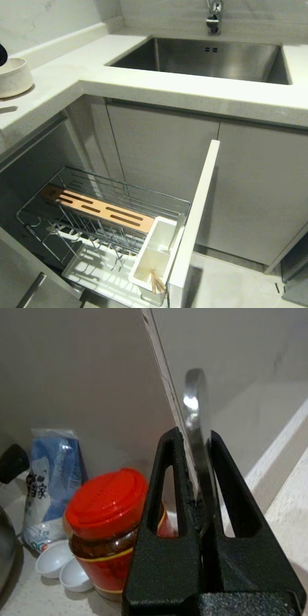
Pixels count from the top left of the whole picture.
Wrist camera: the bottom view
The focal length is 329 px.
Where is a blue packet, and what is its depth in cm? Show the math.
Position in the image: (54, 475)
Endpoints: (49, 544), (62, 429)
Size in the image = √((62 - 49)² + (544 - 429)²) = 116 px
Actual size ≈ 14.3 cm
Distance from the camera = focal length × actual size / size in the image = 329 × 14.3 / 116 = 40.6 cm
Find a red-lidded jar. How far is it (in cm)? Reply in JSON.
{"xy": [104, 516], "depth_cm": 25.1}
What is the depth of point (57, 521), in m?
0.406
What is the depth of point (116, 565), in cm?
25.6
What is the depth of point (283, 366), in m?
0.415
